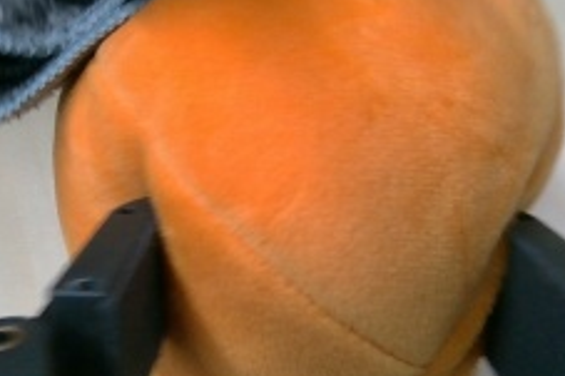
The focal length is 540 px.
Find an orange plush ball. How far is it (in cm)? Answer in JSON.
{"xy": [319, 98], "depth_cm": 7.3}
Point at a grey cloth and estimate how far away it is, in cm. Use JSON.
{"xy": [1, 43], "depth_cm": 10.1}
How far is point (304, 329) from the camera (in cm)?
7.2
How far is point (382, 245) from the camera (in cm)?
7.0
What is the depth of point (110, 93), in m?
0.100
